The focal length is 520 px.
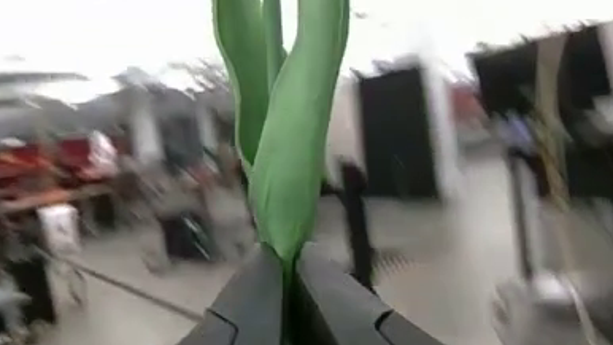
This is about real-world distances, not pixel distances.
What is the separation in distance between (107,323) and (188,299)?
2.156 feet

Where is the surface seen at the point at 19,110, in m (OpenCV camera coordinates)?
(-2.588, -0.563, 4.327)

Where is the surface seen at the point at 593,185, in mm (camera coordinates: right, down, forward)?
(1359, 63, 2660)

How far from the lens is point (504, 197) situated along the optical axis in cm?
558.0

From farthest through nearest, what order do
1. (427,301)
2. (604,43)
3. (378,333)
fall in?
(427,301)
(604,43)
(378,333)

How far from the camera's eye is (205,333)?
6.6 cm

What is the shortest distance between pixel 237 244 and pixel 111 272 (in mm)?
1332

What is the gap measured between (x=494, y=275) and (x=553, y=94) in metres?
1.530

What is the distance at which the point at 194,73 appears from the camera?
5.065 meters

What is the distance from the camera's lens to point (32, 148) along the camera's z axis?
4.460m

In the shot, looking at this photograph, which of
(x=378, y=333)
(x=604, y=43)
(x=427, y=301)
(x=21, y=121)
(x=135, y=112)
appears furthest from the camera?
(x=135, y=112)

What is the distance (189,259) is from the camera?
5219 mm

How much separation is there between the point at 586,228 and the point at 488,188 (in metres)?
2.275

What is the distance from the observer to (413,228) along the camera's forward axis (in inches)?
209.68

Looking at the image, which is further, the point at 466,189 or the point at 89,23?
the point at 466,189

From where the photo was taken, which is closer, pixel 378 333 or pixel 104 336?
pixel 378 333

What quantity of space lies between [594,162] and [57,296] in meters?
4.181

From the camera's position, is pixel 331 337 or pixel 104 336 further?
pixel 104 336

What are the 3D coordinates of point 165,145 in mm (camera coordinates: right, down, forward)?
(-1441, -275, 5105)

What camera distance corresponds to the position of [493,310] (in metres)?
3.137

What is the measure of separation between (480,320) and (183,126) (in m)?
3.329

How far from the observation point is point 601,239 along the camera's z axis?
3.210m

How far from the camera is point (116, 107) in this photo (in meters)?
4.884
